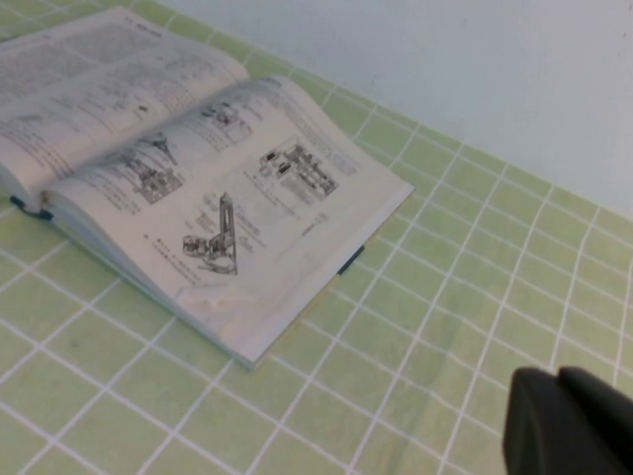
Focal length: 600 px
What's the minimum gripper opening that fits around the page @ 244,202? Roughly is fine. 0.17 m
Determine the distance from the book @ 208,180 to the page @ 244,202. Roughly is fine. 0.03 m
